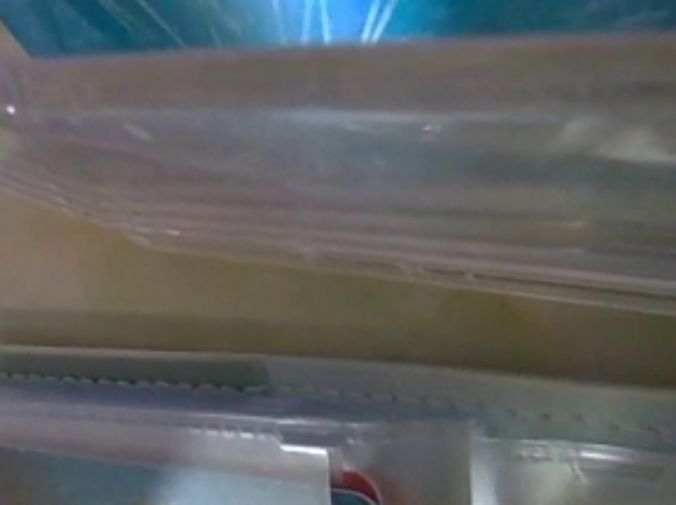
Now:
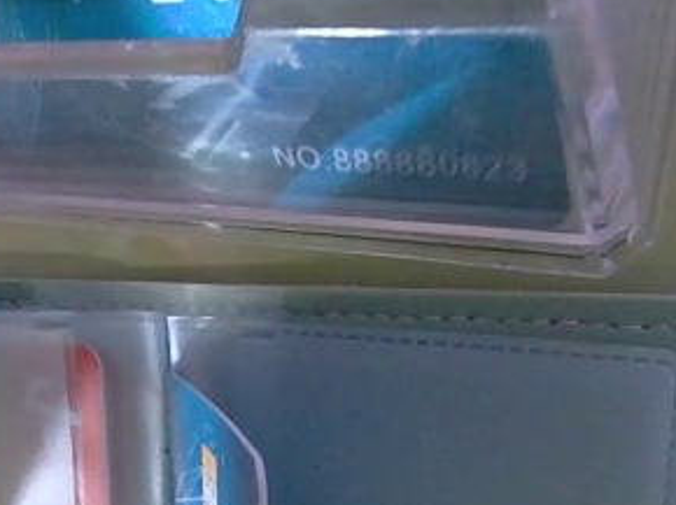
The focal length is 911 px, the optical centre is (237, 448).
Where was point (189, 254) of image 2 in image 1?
[550, 325]
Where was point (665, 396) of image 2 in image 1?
out of view
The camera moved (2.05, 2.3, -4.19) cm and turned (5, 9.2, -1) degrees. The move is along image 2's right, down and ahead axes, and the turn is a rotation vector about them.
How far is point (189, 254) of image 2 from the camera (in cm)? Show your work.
Match in image 1: (550, 325)
Lens distortion: small
Without the rotation = (550, 325) rotated by (-5, -9.2, 1) degrees = (393, 413)
Disparity in x = 393 − 189 = 204 px
Pixels from centre = 393 − 237 = 156 px
Depth = (focal length × move right − pixels from centre × move ahead) ÷ disparity = (911 × 2.05 − 156 × (-4.19)) ÷ 204 = (1867.55 − (-653.64)) ÷ 204 = 2521.19 ÷ 204 = 12.4 cm
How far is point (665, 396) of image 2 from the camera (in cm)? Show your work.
Match in image 1: out of view, so can't triangulate
Estimated depth ≈ 9.7 cm
